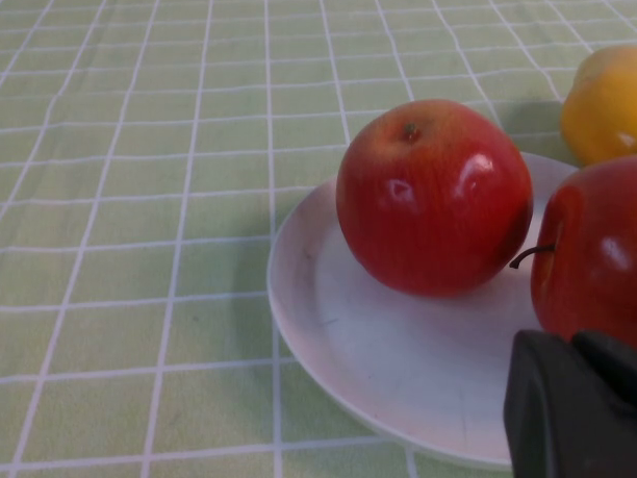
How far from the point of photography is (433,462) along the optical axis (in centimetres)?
22.5

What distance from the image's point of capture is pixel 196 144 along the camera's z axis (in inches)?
15.33

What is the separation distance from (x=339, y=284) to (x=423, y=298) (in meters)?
0.04

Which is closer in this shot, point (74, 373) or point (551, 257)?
point (551, 257)

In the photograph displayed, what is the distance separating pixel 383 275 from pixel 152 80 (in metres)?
0.28

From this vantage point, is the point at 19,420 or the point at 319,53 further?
the point at 319,53

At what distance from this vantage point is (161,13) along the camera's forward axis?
54.6 centimetres

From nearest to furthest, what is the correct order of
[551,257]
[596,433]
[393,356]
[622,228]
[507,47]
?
[596,433], [622,228], [551,257], [393,356], [507,47]

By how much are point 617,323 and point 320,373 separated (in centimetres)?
10.5

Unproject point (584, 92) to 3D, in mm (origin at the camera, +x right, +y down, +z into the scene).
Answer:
(137, -75, 326)

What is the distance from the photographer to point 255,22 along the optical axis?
1.721 feet

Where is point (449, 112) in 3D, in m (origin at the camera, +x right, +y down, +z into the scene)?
(0.051, -0.049, 0.245)

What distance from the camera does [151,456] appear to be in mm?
232

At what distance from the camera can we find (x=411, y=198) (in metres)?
0.23

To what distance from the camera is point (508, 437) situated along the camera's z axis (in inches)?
4.43

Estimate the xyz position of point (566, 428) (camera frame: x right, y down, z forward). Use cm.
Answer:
(3.1, 2.4, 7.8)

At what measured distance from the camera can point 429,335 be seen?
0.872 ft

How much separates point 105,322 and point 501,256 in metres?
0.17

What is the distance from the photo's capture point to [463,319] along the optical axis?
0.893 feet

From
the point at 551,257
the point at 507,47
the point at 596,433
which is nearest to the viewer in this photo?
the point at 596,433

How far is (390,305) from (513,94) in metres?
0.21

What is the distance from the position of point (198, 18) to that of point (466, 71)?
0.23 m

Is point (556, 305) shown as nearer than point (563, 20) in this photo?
Yes
